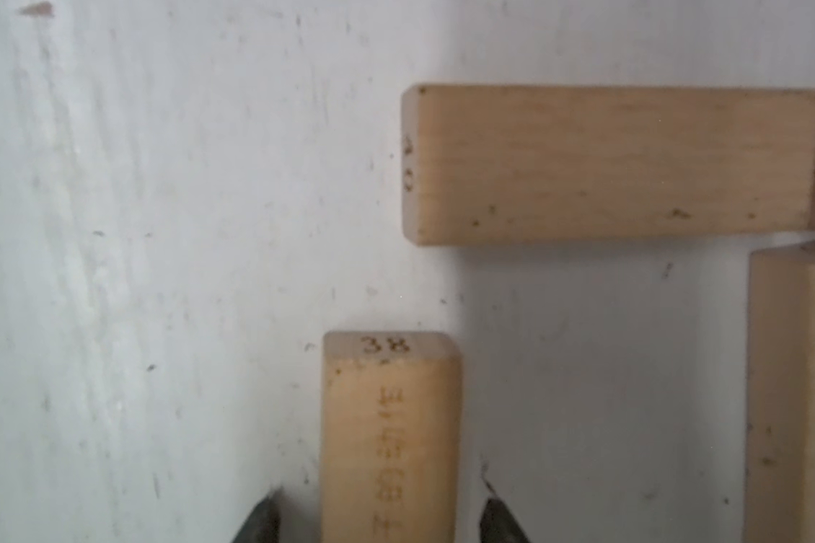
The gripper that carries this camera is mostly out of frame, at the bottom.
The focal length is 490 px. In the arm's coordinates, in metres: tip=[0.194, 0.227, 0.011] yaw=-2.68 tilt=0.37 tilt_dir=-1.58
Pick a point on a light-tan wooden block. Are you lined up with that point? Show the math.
Light-tan wooden block: at (524, 163)
Going straight down, the gripper lands at: (373, 531)
Error right in the image ≈ 0.024 m
Error up in the image ≈ 0.066 m
Image right, in the arm's axes = (cos(yaw), sin(yaw)) = (cos(-2.68), sin(-2.68)) = (-0.895, -0.445)
Image up, in the arm's axes = (-sin(yaw), cos(yaw)) = (0.445, -0.895)
Move = error right * image right + error up * image up = 0.024 * (-0.895, -0.445) + 0.066 * (0.445, -0.895) = (0.008, -0.070) m
New position = tip + move = (0.194, 0.227) + (0.008, -0.070) = (0.202, 0.157) m
Length of the move = sqrt(0.008^2 + (-0.070)^2) = 0.070 m
Lined up (within 0.02 m)? 0.070 >= 0.02, so no
